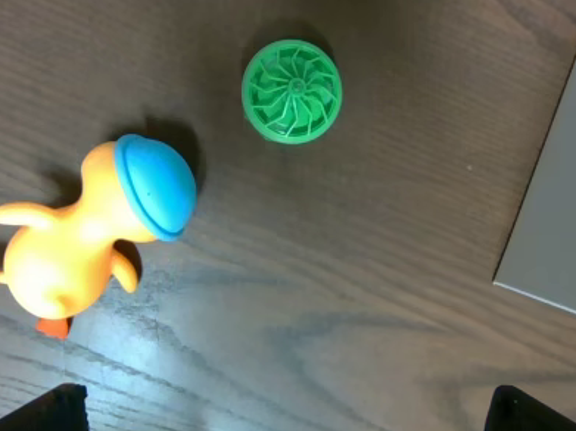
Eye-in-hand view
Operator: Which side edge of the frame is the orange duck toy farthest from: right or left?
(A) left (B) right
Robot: (B) right
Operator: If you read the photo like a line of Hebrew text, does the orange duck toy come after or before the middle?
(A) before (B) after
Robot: (B) after
